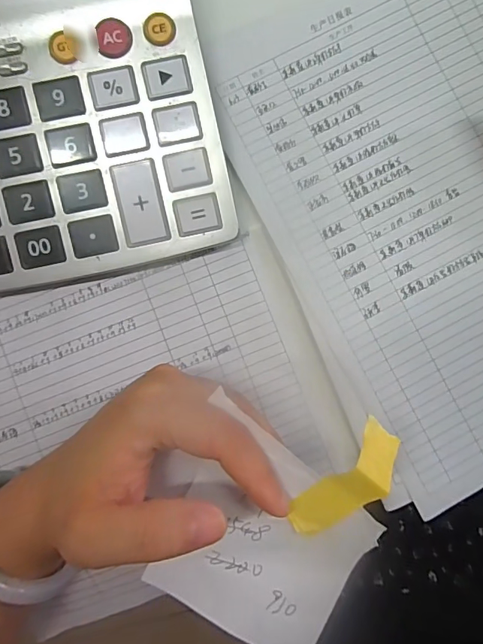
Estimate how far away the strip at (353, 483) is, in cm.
18.6
